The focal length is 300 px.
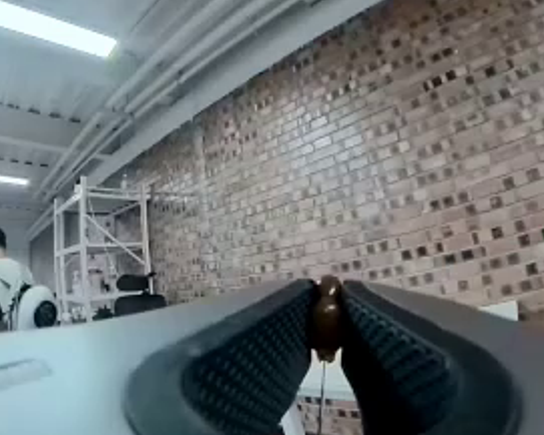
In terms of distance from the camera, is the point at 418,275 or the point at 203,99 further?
the point at 203,99

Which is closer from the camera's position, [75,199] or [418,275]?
[418,275]

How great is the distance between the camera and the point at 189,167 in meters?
2.418

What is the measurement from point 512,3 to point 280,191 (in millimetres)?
1588

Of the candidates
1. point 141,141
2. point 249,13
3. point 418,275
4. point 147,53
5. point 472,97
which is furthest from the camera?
point 141,141

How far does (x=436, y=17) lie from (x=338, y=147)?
2.785ft

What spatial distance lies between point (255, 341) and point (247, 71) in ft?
7.112

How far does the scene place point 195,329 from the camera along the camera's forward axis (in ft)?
0.265

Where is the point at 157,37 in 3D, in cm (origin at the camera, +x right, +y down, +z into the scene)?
(-99.5, -140.3, 216.0)

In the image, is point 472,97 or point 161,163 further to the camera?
point 161,163

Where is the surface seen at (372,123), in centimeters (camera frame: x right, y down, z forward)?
(49.1, -45.7, 138.1)

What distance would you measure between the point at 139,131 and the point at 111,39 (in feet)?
5.837

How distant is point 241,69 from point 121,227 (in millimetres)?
2222

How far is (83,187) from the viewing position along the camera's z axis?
7.942 ft

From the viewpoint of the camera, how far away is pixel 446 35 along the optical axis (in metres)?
1.081

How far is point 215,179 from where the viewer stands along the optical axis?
86.40 inches

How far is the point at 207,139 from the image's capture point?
2271mm

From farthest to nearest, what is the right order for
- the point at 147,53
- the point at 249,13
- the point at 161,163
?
the point at 161,163, the point at 147,53, the point at 249,13

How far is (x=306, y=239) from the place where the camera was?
5.516ft

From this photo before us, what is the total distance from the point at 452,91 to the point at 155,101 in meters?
2.247

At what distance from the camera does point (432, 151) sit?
1193 millimetres

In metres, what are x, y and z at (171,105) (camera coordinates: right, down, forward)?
(-0.958, -0.994, 2.664)

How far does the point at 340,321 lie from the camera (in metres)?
0.109
